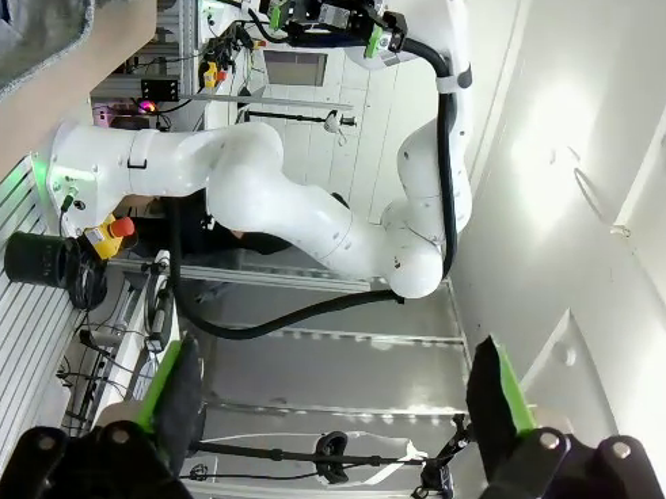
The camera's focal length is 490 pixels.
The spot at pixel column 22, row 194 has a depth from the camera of 66 cm.
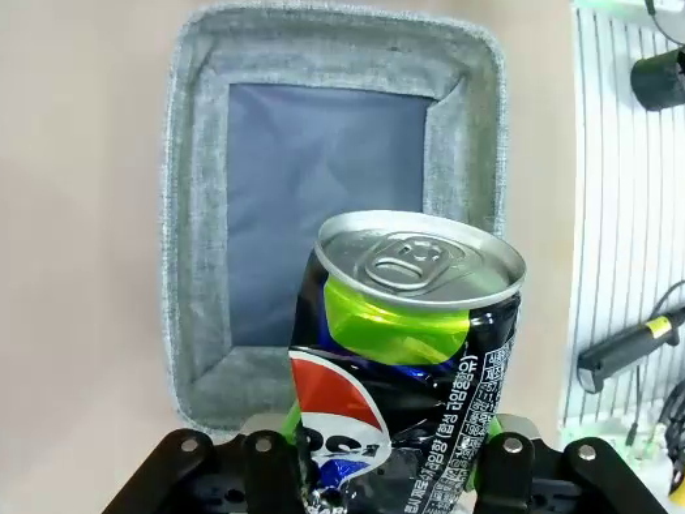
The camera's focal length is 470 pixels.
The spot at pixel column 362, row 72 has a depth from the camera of 33 cm.
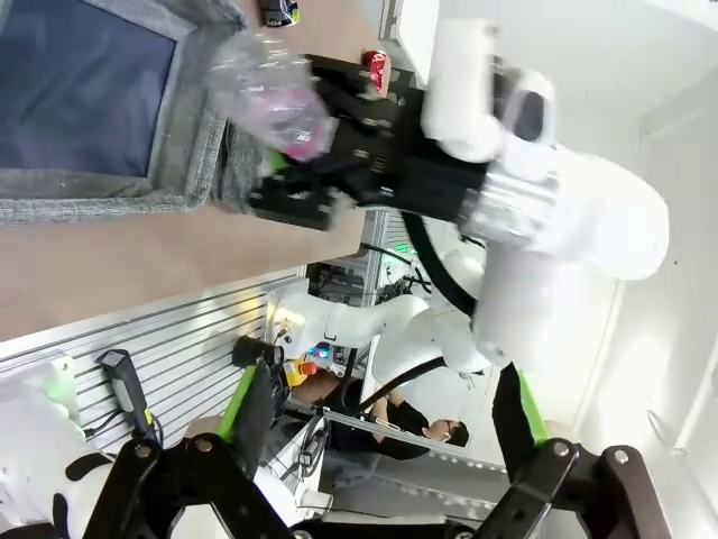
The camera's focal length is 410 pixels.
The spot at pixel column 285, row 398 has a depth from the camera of 120 cm.
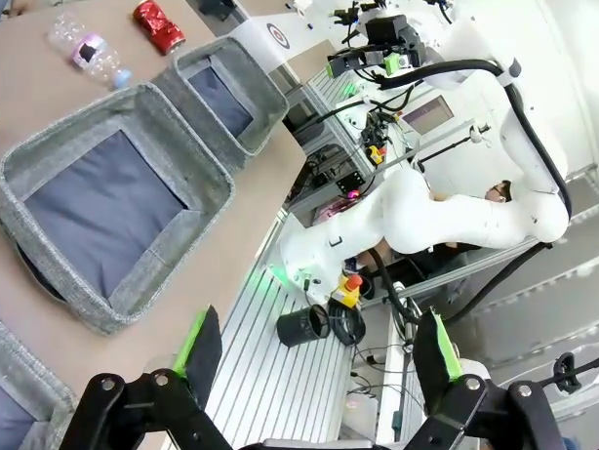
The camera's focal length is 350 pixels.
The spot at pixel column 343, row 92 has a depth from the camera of 216 cm.
